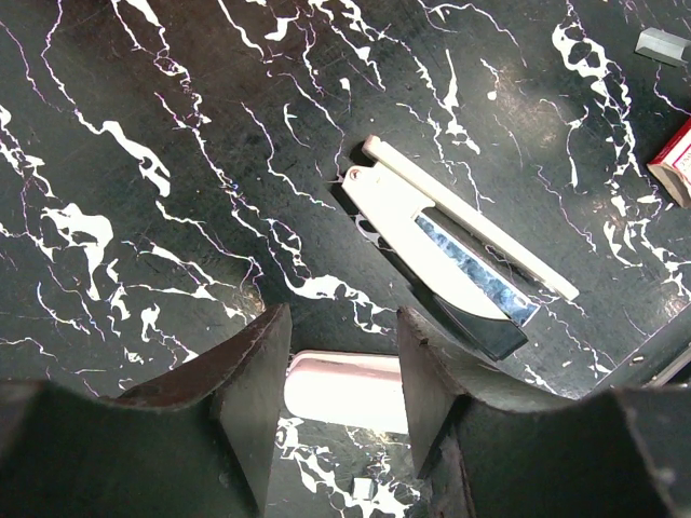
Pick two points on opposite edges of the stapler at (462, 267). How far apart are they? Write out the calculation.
Physical size ≈ 13.5 cm
Edges: (345, 177), (528, 318)
Size in the image = sqrt((528 - 345)^2 + (318 - 177)^2) = 231 px
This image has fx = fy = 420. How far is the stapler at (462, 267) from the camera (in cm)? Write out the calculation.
Distance = focal length * physical size / size in the image = 420 * 13.5 / 231 = 24.5 cm
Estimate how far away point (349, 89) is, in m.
0.248
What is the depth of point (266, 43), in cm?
24.1
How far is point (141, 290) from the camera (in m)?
0.248
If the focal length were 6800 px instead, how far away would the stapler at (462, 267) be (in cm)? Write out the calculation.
Distance = focal length * physical size / size in the image = 6800 * 13.5 / 231 = 397.4 cm
